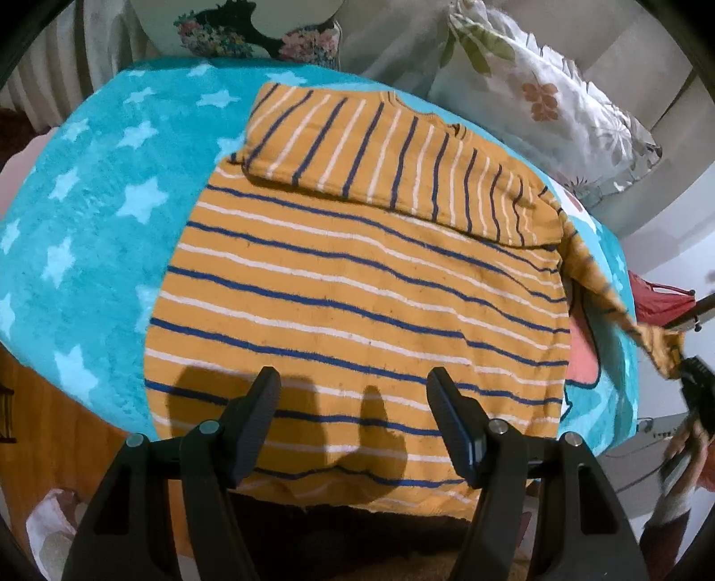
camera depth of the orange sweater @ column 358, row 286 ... 206 mm.
